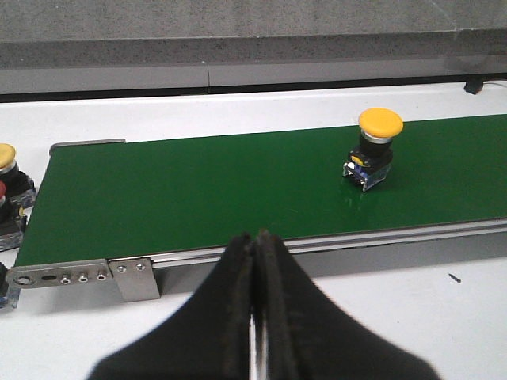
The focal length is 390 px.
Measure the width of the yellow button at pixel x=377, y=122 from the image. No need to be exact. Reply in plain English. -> The yellow button at pixel x=377, y=122: about 0.04 m.
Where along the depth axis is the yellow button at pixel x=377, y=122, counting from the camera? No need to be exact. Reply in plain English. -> Somewhere near 0.34 m.
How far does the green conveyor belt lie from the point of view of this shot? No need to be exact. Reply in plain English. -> Its depth is about 0.37 m.
